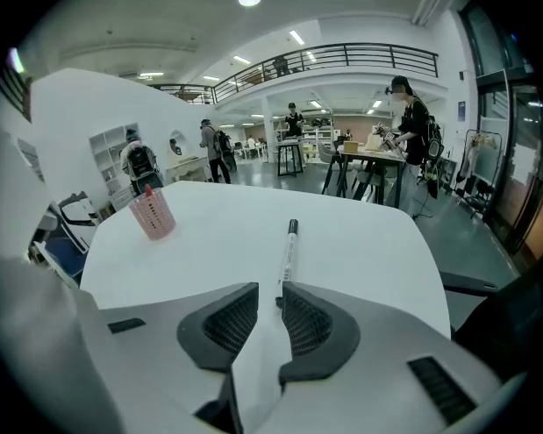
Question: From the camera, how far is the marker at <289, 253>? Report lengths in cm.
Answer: ~18.9 centimetres

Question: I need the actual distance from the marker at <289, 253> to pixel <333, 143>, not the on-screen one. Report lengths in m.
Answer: ~4.508 metres

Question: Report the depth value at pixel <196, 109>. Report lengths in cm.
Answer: ~286.8 centimetres

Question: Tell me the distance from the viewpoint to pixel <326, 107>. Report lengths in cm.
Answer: ~418.7 centimetres

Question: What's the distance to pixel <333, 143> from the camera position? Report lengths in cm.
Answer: ~355.6 centimetres

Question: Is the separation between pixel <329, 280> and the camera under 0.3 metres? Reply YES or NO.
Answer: YES

